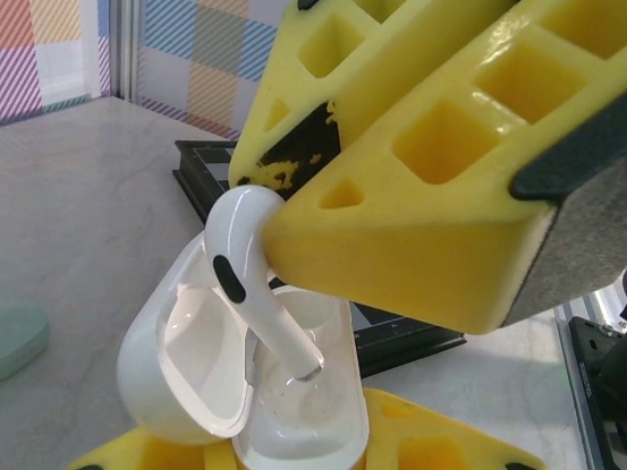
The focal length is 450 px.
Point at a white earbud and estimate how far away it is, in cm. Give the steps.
Pixel: (240, 213)
Edges: (235, 188), (277, 357)
Apparent size = sqrt((277 - 235)^2 + (357 - 188)^2) = 174 px
True size ≈ 2.8 cm
Depth = focal length * true size / apparent size = 450 * 2.8 / 174 = 7.2 cm
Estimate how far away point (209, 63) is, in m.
0.73
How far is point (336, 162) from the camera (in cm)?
6.3
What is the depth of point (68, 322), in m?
0.34
